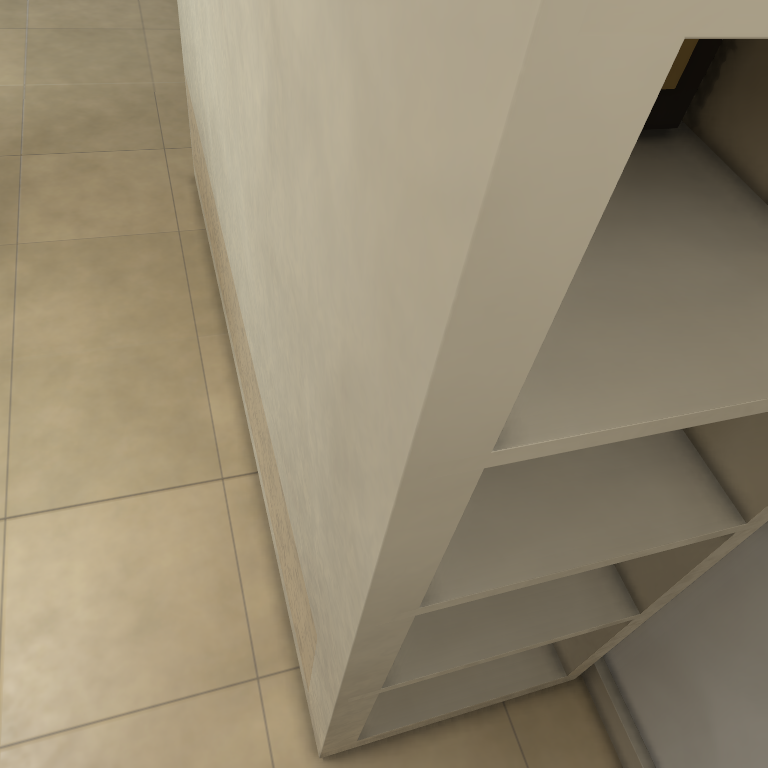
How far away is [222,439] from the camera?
1958 mm

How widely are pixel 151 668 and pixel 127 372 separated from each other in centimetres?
90.5

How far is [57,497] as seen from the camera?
177.6 cm

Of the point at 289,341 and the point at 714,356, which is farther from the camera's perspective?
the point at 289,341

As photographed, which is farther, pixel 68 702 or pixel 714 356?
pixel 68 702

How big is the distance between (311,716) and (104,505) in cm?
77.2

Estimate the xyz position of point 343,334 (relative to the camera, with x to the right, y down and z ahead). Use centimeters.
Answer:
(-4.1, -5.0, 67.8)

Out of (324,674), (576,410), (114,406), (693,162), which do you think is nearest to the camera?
(576,410)

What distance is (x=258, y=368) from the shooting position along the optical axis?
4.887 feet

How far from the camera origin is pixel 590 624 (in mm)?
1249

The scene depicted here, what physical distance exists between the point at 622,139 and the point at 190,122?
2.458 m

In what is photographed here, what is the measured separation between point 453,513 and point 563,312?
236 mm

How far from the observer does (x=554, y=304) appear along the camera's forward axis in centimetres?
43.1

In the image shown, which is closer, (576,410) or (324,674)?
(576,410)

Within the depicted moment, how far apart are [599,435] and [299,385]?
0.501 metres

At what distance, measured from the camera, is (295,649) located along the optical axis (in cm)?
161.2

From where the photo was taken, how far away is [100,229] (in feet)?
8.060

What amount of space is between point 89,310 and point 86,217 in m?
0.493

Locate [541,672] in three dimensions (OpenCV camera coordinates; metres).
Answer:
(0.374, 0.685, 1.586)

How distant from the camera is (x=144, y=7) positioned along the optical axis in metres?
3.613

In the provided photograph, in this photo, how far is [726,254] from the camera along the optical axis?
2.607ft

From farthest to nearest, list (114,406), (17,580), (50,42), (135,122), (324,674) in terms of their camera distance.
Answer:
(50,42), (135,122), (114,406), (17,580), (324,674)

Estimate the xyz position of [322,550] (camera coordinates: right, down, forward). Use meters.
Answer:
(-0.093, 0.251, 1.008)
